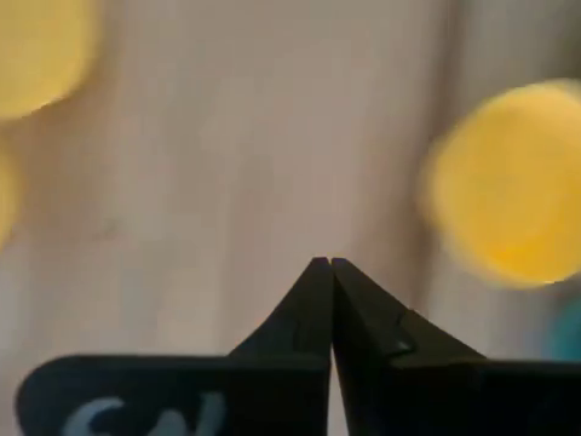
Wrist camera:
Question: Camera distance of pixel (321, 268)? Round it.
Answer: 10 centimeters

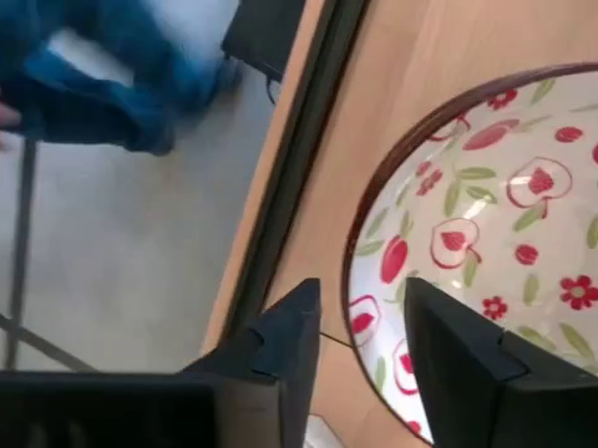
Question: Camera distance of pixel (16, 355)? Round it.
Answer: 175 centimeters

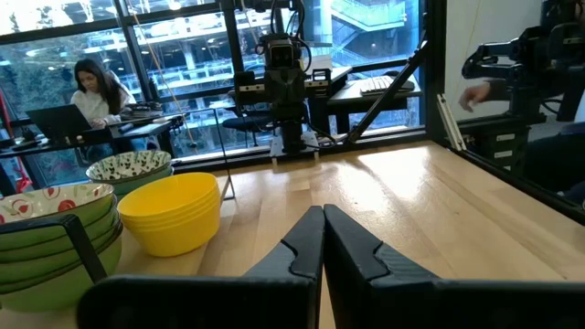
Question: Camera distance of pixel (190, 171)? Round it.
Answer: 79 centimeters

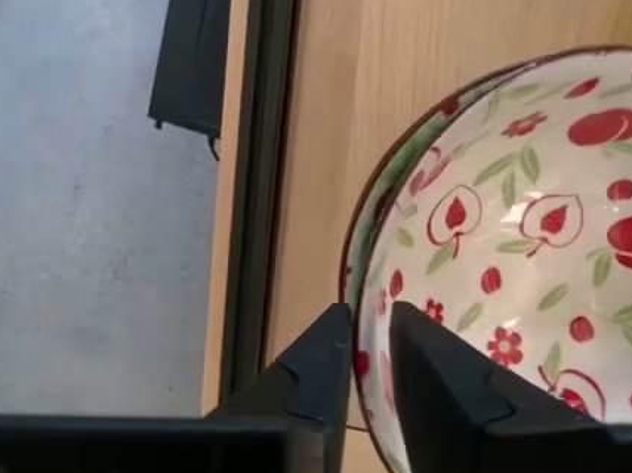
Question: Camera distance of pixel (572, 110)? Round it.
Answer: 12 centimeters

